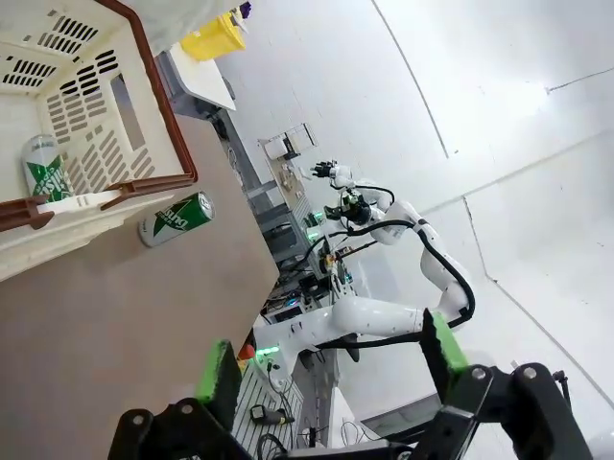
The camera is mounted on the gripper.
Which is the more faraway one, point (226, 34) or point (367, 160)?
point (367, 160)
What's the camera depth reading for point (365, 39)? (in meters)
4.07 m
Looking at this photo, what's the depth of point (150, 259)? (in meters)
0.56 m
